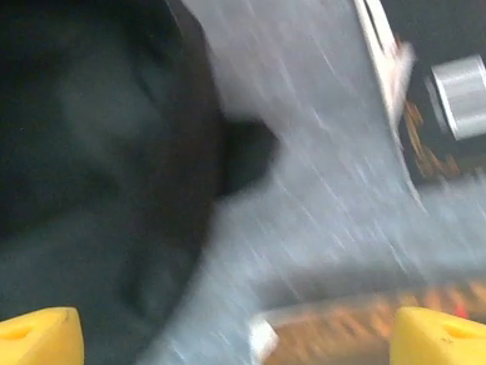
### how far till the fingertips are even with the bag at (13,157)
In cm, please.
Approx. 18.3 centimeters.

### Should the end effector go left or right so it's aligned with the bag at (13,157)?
Hmm, left.

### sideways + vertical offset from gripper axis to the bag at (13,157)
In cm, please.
The gripper should go 12.8 centimeters to the left and 5.7 centimeters down.

